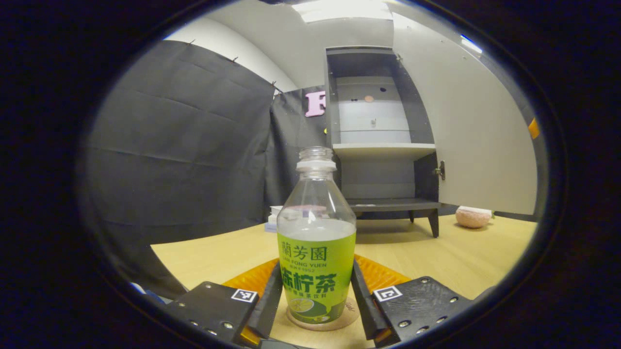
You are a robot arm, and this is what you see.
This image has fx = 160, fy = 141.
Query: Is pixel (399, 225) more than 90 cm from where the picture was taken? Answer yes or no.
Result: no
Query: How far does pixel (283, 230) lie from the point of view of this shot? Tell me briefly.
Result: Looks like 10.2 cm.
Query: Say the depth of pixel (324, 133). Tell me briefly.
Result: 118.8 cm.
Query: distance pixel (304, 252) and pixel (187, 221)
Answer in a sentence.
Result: It comes to 88.5 cm.
